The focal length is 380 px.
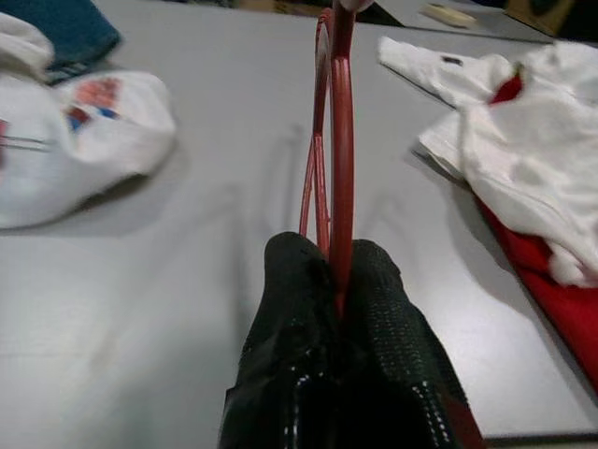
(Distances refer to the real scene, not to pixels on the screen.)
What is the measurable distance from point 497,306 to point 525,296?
0.025m

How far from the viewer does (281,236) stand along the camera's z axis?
0.295ft

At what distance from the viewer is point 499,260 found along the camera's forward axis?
257mm

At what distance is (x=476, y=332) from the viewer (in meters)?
0.210

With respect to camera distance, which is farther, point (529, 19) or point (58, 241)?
point (529, 19)

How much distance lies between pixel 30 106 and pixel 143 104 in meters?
0.077

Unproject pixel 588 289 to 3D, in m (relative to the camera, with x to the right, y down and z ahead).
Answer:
(0.174, 0.041, 0.226)

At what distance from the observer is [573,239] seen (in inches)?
8.83

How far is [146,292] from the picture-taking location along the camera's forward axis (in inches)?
7.87

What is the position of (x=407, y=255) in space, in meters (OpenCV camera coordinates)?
(0.072, 0.023, 0.248)

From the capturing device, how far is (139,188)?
0.264 metres

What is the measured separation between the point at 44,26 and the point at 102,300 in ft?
0.908

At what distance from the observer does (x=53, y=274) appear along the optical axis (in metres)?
0.201

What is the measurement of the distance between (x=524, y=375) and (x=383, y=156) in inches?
8.00

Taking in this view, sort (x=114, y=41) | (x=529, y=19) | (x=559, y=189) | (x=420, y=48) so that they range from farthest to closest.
(x=529, y=19), (x=420, y=48), (x=114, y=41), (x=559, y=189)

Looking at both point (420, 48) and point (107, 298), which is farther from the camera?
point (420, 48)

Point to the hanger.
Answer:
(340,140)

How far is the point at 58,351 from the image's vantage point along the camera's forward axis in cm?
17.1
